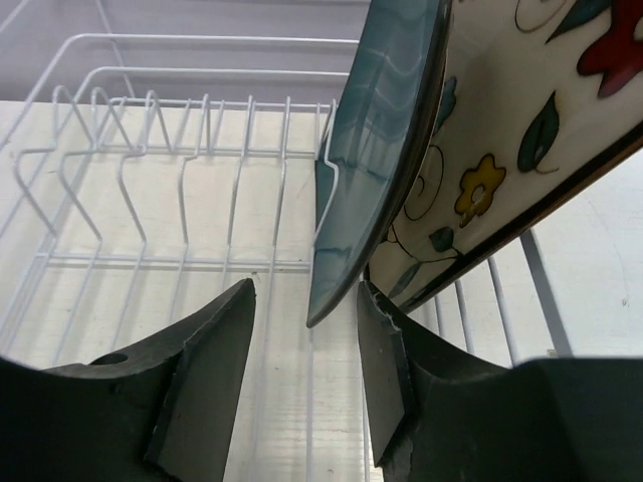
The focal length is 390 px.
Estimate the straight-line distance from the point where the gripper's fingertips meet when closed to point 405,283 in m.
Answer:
0.087

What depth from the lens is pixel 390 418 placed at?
8.8 cm

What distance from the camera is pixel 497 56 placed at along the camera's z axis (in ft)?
0.629

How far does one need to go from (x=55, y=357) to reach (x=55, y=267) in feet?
0.221

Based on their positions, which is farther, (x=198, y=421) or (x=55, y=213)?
(x=55, y=213)

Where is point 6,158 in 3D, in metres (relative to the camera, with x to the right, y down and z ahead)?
(-0.265, -0.075, 0.327)

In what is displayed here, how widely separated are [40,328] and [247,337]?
19.4 cm

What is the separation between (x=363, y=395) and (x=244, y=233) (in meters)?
0.142

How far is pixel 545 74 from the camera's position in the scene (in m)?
0.159

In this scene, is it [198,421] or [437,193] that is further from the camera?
[437,193]

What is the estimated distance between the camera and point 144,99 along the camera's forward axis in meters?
0.359

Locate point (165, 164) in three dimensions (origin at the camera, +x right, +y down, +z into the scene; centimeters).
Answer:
(-13.1, -6.9, 32.8)

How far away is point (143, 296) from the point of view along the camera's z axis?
26.8cm

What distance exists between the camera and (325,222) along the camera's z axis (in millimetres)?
247

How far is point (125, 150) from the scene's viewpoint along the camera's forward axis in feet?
1.094

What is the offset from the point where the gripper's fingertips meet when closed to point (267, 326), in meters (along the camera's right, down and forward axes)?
(-0.029, 0.036, 0.111)

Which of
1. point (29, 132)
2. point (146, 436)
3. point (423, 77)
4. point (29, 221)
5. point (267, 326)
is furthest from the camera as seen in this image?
point (29, 132)

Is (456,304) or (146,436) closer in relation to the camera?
(146,436)

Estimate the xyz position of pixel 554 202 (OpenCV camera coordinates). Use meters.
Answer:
(0.078, -0.015, 0.132)

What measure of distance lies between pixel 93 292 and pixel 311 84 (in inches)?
9.69

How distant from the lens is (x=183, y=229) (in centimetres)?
29.4

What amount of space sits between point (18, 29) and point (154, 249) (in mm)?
224

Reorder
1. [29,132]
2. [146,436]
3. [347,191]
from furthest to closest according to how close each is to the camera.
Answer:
[29,132], [347,191], [146,436]

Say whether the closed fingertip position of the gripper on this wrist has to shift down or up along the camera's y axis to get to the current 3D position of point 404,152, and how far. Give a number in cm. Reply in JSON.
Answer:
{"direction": "up", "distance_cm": 4.8}

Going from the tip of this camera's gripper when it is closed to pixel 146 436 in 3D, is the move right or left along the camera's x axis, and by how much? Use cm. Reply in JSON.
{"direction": "left", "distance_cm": 2.1}

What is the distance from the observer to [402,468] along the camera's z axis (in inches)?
3.24

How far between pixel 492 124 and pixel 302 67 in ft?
0.686
